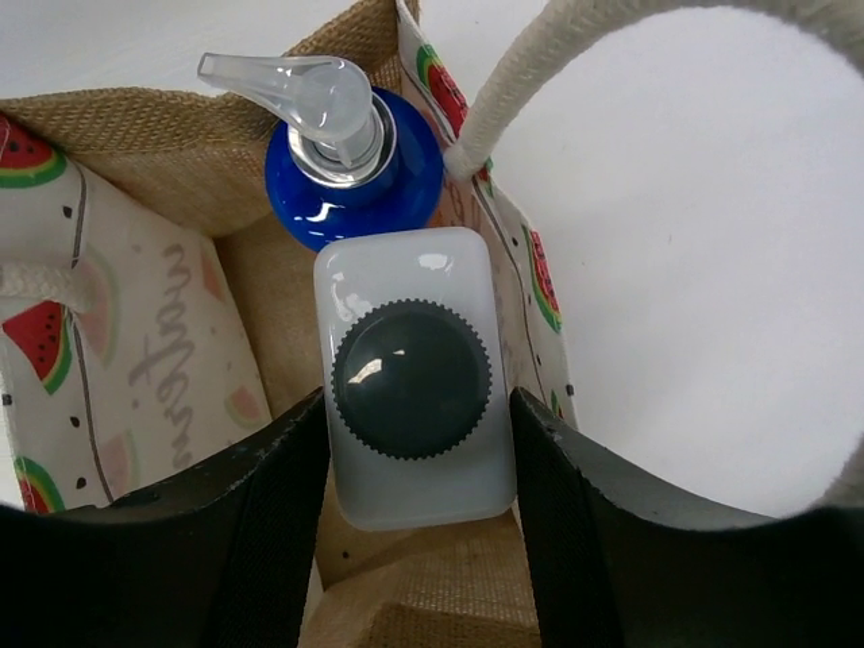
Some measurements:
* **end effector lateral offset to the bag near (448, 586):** right: 1.0 cm
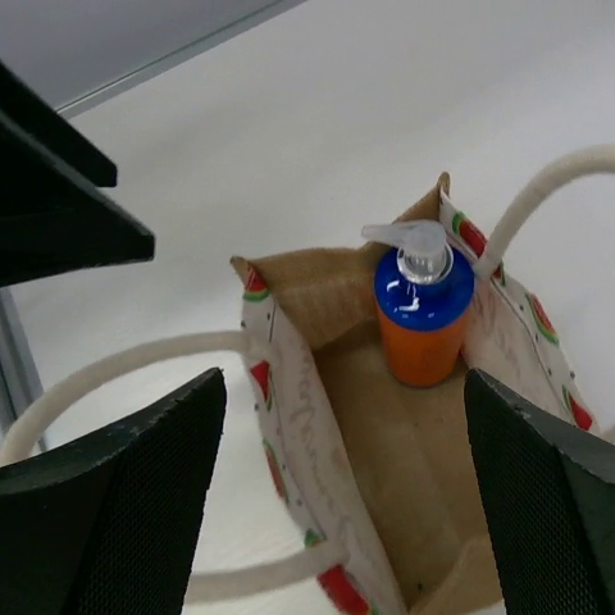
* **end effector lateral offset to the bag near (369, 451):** right: 1.4 cm
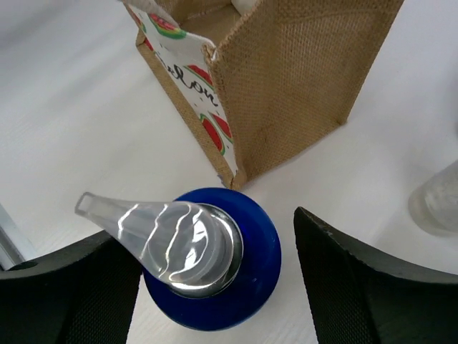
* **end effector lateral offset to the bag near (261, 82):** right: 2.3 cm
